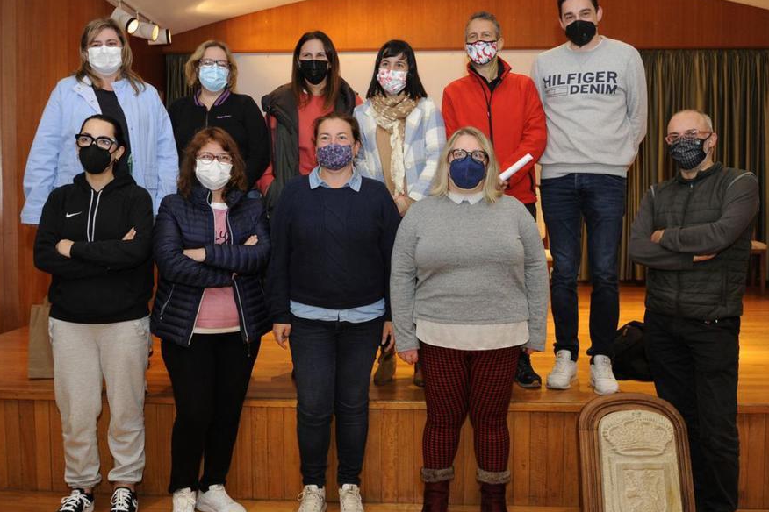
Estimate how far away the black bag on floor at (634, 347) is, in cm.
335.5
